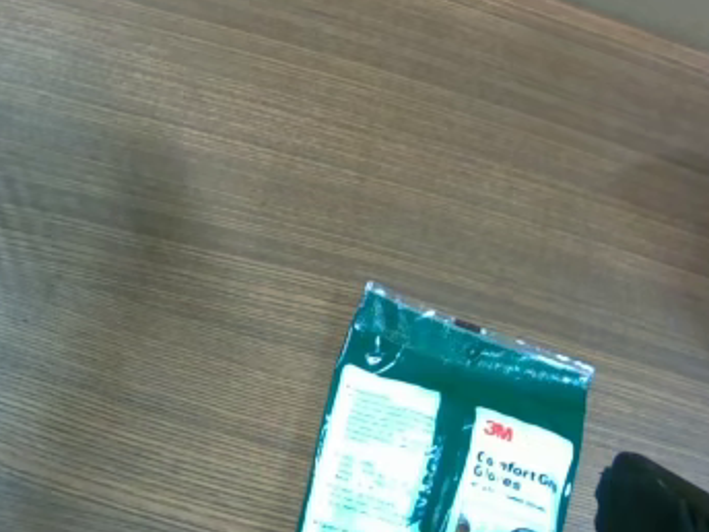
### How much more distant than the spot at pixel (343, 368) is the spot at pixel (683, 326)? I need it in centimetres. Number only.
7.4

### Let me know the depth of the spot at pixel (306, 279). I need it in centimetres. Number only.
36.7

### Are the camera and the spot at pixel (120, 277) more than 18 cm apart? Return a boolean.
True

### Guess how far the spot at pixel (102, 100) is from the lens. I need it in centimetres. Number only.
36.1

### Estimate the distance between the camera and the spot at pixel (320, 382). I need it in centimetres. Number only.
35.3

